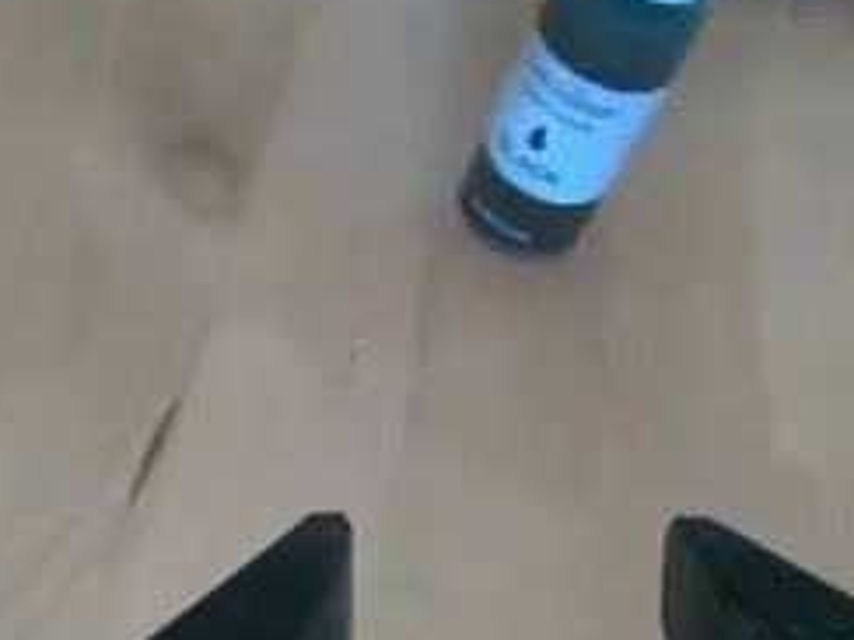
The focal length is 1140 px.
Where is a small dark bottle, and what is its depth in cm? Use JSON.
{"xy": [628, 1], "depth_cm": 23.3}
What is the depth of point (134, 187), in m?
0.280
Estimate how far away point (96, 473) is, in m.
0.233
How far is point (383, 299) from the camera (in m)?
0.280
